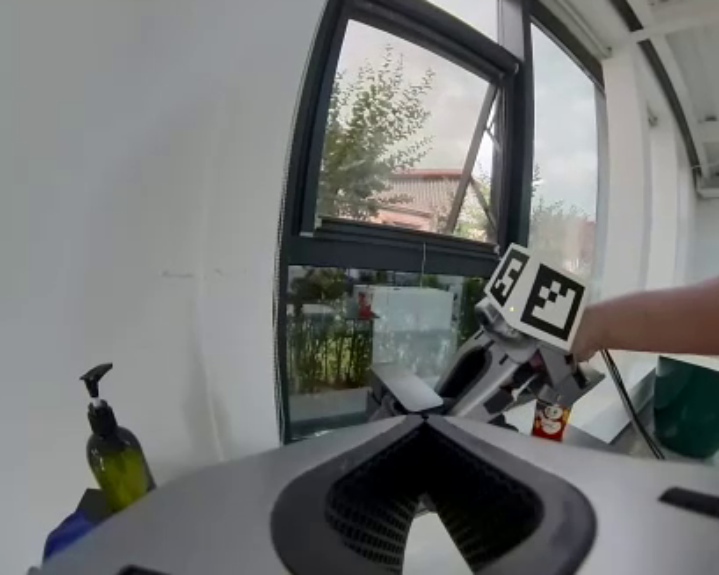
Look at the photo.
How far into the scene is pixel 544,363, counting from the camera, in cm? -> ~17.8 cm
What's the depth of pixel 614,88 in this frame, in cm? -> ~87.1 cm
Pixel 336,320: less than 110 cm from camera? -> yep
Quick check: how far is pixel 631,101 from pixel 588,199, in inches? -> ~26.2 in
